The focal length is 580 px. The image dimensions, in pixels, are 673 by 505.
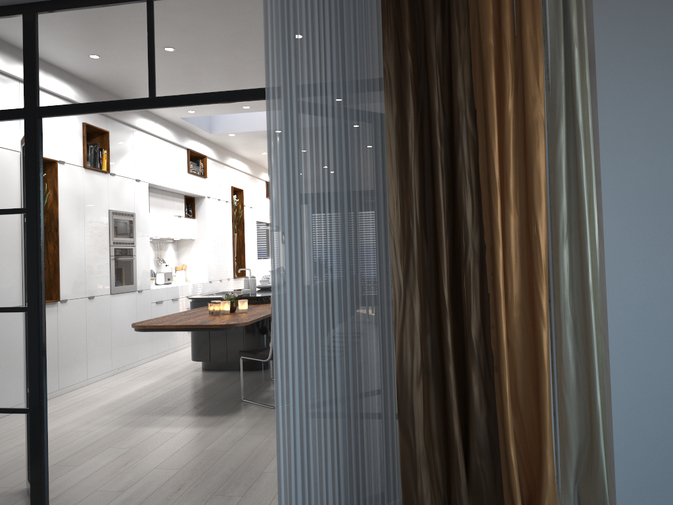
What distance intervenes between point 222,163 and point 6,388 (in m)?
7.94

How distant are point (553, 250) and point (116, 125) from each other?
20.2 ft

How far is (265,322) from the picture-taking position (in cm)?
675

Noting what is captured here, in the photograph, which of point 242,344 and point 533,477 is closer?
point 533,477

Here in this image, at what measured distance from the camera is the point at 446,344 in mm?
2265

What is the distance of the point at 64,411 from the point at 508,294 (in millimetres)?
4498

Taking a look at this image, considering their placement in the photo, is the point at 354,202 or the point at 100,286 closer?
the point at 354,202

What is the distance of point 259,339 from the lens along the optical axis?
6.71m

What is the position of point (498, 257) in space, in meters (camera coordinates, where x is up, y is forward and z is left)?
(-0.08, 2.27, -0.63)

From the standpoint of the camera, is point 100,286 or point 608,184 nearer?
point 608,184

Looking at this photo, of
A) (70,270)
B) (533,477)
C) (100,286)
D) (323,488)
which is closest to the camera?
(533,477)

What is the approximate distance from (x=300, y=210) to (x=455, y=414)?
1.05 m

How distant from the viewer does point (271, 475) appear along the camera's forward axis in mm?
3556

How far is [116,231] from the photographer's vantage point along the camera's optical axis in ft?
23.1

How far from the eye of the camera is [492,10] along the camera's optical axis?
7.82ft

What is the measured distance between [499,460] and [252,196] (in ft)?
34.5

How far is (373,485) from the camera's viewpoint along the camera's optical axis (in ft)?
7.93

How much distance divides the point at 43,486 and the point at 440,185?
8.17ft

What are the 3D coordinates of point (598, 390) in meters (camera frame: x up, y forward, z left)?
(-0.58, 2.19, -0.99)

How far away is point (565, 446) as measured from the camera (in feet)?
7.46

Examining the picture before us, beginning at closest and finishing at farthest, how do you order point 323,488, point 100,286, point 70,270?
point 323,488
point 70,270
point 100,286

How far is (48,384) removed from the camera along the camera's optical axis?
5734 mm

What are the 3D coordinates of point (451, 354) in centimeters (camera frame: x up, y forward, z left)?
(-46, 227, -45)
